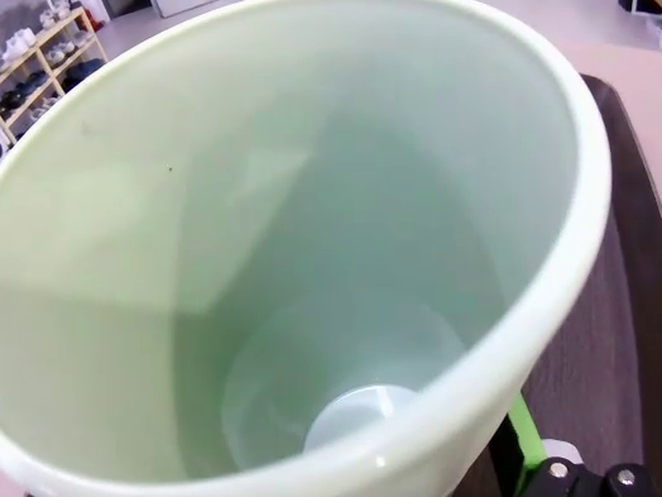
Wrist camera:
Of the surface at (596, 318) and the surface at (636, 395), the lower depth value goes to the surface at (636, 395).
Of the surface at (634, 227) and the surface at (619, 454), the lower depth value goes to the surface at (619, 454).
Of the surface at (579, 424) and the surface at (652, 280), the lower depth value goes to the surface at (579, 424).
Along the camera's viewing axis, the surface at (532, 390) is 17 cm out.
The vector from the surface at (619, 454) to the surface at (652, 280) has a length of 9 cm.
